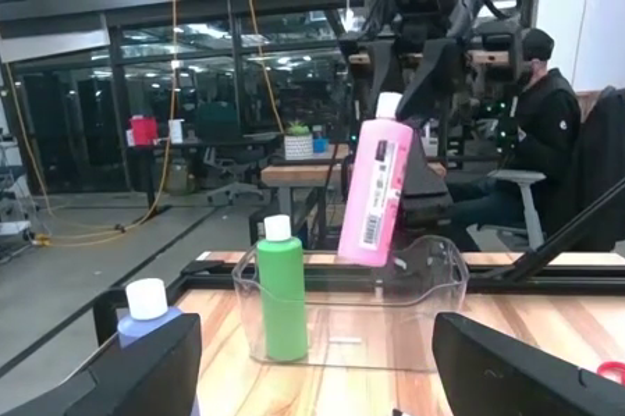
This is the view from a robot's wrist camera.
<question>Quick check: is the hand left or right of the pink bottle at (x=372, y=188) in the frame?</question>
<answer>left</answer>
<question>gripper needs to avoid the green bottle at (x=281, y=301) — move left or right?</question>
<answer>right</answer>
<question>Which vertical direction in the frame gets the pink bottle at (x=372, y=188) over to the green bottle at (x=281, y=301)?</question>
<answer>down</answer>
